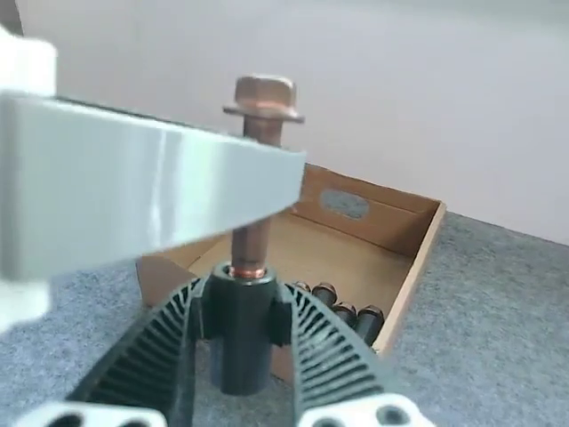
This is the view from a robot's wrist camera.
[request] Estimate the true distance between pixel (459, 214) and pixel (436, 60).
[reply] 176 millimetres
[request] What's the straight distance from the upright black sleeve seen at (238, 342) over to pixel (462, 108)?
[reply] 371 millimetres
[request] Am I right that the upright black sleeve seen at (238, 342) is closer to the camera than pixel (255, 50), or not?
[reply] Yes
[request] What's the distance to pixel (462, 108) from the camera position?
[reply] 401 millimetres
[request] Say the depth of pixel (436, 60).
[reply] 391 millimetres
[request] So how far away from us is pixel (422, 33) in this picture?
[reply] 384 millimetres
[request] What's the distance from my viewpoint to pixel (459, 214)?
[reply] 466 millimetres
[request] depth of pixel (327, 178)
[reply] 404 millimetres
